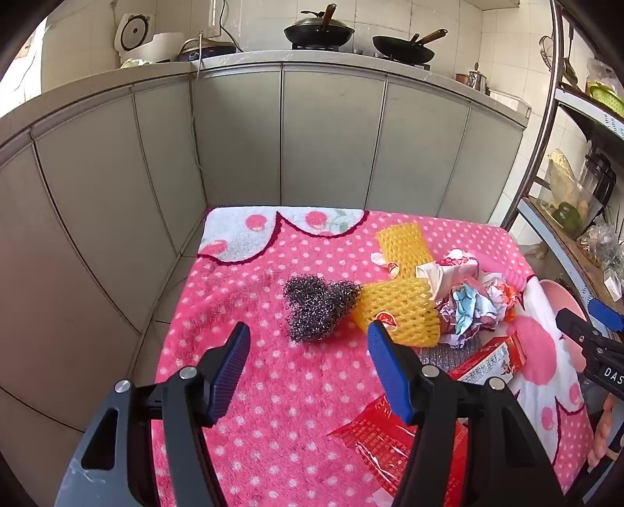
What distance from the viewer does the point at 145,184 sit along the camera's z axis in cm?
58.3

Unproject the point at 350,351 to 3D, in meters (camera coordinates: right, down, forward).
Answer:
(0.037, 0.077, 0.204)

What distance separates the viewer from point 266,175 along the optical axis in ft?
3.285

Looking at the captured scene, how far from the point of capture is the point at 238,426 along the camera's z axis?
0.490 ft

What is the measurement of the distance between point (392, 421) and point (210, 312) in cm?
18.2

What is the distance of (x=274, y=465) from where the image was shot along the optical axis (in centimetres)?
12.9

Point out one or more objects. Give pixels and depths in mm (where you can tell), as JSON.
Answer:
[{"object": "pink polka-dot blanket", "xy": [272, 390], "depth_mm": 175}, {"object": "red plastic packet", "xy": [378, 445], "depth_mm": 116}, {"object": "pink-white wrapper", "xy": [452, 268], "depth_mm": 208}, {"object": "yellow foam fruit net", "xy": [401, 312]}]

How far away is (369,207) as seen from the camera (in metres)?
1.112

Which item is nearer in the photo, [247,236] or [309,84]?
[247,236]

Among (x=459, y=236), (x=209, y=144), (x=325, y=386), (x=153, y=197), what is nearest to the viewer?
(x=325, y=386)

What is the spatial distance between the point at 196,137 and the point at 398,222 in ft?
3.092

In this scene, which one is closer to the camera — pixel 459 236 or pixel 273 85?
pixel 459 236

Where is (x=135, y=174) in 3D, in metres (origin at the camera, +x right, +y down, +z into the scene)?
(-0.504, -0.262, 0.523)

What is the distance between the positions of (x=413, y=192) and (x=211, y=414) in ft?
3.832

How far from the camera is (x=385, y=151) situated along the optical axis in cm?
89.8

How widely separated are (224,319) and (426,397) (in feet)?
0.634

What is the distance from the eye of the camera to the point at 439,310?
19.9 centimetres

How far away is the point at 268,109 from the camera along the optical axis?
78.3 cm
